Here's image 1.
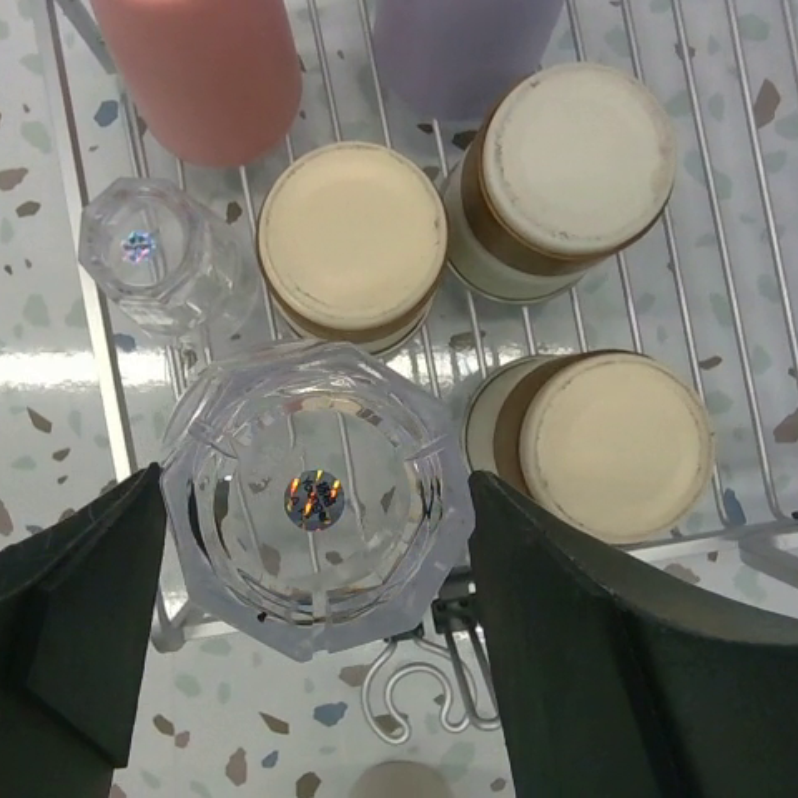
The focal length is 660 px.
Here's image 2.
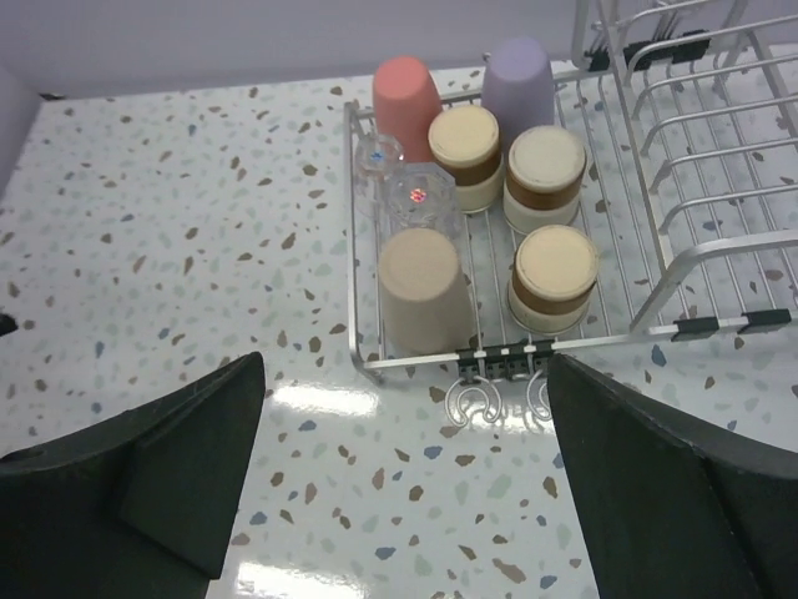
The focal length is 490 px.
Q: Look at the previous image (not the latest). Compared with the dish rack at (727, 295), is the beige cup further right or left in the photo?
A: left
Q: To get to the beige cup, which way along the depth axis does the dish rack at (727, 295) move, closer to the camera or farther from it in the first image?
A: closer
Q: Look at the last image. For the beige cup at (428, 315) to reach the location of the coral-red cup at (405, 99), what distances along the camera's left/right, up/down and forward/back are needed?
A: left by 18 mm, up by 196 mm, forward by 72 mm
